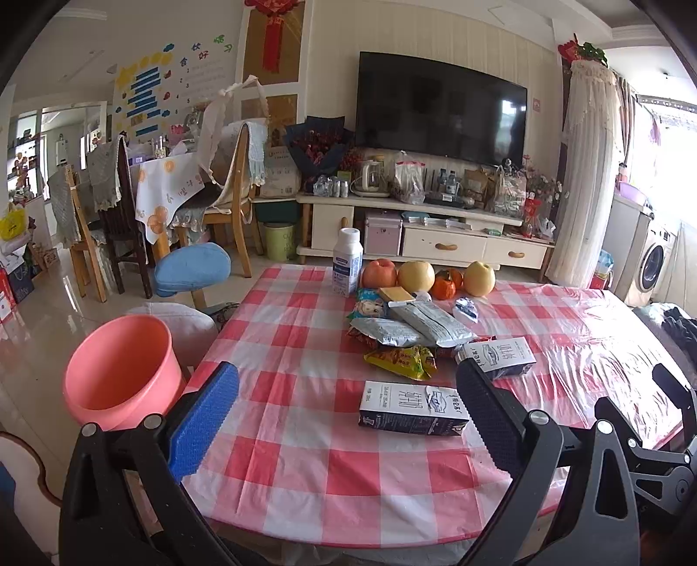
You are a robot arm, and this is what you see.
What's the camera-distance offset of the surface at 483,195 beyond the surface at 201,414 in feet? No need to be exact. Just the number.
5

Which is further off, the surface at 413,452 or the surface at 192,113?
surface at 192,113

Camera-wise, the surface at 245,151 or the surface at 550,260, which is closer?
surface at 245,151

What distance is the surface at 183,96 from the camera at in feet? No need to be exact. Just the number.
5

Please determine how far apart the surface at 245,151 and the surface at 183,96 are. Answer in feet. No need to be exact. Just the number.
4

